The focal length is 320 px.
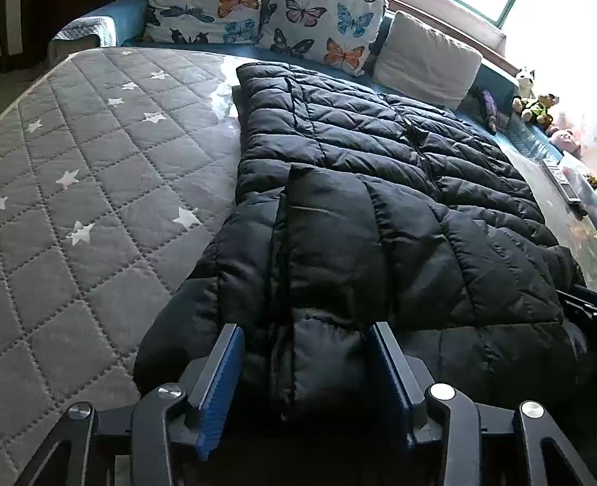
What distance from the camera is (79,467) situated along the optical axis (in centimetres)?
4.5

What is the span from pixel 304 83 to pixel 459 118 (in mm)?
1619

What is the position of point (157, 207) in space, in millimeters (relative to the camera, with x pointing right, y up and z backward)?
(-122, 31, -258)

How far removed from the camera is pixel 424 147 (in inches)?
15.77

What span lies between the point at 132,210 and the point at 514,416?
0.285m

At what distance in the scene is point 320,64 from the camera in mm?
1526

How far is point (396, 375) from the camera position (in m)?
0.085

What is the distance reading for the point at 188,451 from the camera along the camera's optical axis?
6.0 centimetres

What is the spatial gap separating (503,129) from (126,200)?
236.6cm

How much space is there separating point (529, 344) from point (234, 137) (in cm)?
33.8

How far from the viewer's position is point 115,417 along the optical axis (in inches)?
2.61

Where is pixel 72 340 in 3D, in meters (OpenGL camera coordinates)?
(-0.155, -0.066, -0.173)

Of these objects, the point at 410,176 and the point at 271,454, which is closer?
the point at 271,454

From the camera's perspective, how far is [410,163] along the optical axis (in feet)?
1.170

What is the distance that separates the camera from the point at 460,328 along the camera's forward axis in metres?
0.142

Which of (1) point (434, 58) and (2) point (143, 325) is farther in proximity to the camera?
(1) point (434, 58)

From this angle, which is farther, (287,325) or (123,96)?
(123,96)
